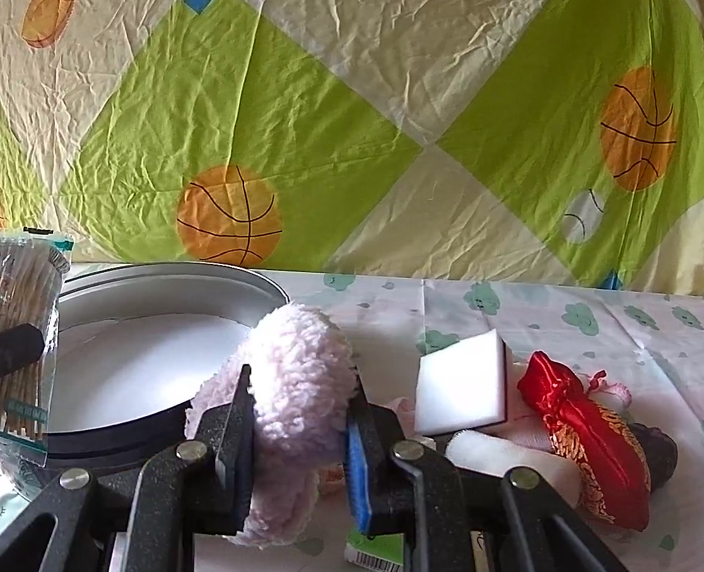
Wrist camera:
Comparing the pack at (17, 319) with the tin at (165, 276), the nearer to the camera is the pack.
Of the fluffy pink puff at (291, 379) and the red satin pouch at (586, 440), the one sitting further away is the red satin pouch.
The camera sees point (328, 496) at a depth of 19.2 centimetres.
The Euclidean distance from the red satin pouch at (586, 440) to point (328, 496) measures 13.7 centimetres.
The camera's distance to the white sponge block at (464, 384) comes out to 21.4 centimetres.
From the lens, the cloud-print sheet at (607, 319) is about 37.8 centimetres away.
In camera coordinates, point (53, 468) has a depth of 12.9 centimetres.
